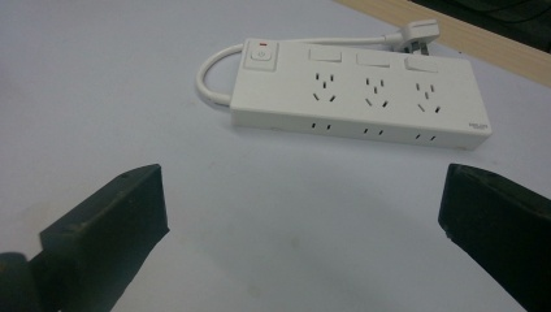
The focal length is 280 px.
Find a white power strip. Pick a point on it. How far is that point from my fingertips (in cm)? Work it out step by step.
Where the fingertips would meet: at (297, 172), depth ~ 11.2 cm
White power strip: at (363, 91), depth ~ 24.0 cm
Forward = object depth - fingertip depth = 24.0 - 11.2 = 12.8 cm
Right of the fingertips ~ 6.6 cm
Down from the fingertips ~ -6.1 cm
Total distance = sqrt(forward**2 + right**2 + down**2) = sqrt(12.8**2 + 6.6**2 + (-6.1)**2) = 15.6 cm
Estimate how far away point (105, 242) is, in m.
0.06
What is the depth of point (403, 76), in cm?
25.0
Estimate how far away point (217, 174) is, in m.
0.23
